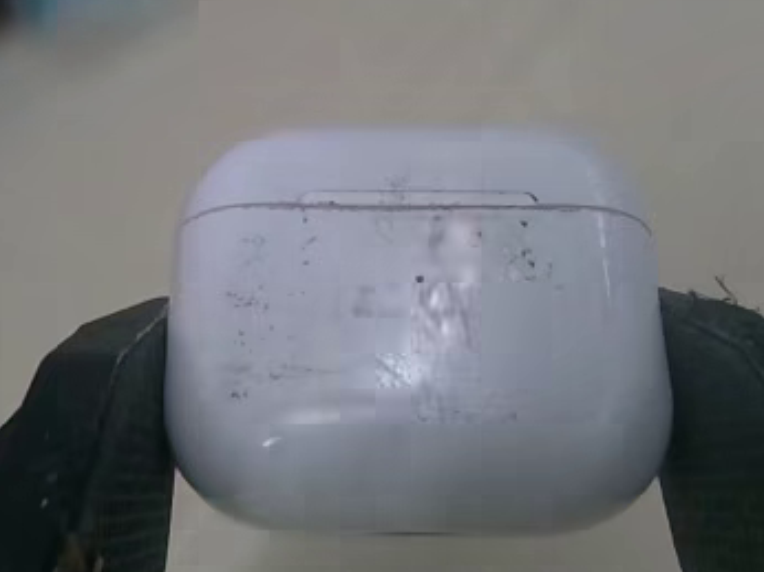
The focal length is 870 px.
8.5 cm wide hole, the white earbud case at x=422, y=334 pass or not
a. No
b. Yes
b. Yes

